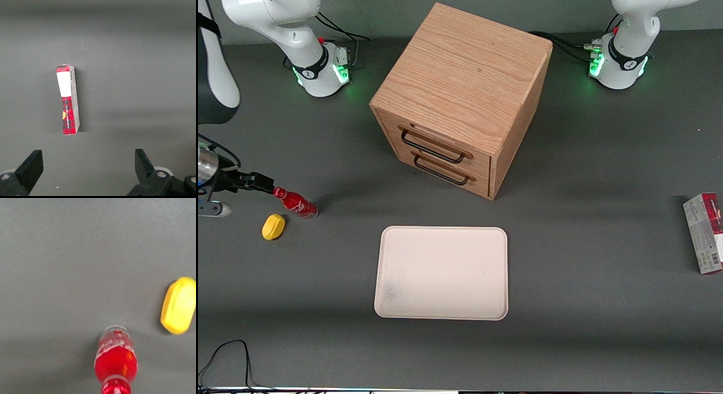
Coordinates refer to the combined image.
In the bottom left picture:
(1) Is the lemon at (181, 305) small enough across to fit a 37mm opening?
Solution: nope
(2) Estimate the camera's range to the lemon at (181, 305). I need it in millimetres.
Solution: 365
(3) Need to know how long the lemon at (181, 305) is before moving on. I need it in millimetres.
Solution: 83
